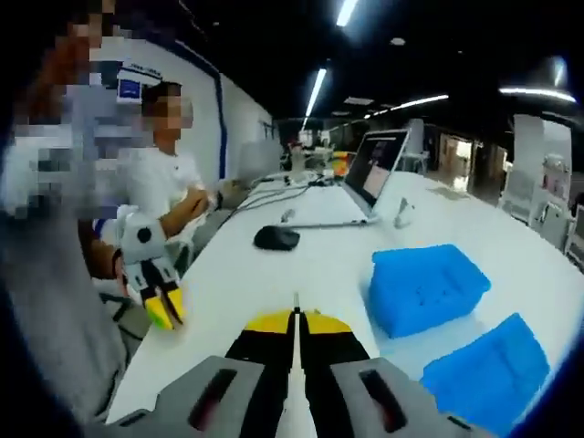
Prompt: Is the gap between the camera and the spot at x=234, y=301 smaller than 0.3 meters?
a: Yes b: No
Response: a

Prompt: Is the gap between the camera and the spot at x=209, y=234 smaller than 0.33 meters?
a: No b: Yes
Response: a

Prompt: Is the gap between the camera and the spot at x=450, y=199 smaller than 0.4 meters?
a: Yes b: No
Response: b

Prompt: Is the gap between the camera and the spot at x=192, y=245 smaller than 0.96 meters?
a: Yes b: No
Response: a

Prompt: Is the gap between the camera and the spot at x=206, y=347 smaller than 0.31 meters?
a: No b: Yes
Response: b

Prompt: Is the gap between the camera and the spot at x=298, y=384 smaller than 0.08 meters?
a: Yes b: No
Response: b

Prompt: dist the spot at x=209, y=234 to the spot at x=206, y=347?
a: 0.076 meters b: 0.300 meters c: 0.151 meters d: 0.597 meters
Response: d

